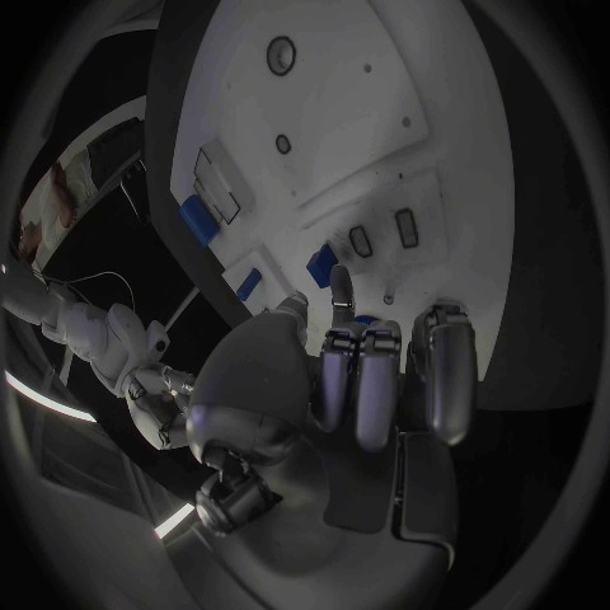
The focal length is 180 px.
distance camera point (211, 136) 13.4 cm
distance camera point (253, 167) 14.1 cm
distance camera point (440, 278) 11.7 cm
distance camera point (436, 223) 8.7 cm
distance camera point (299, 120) 9.0 cm
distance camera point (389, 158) 8.7 cm
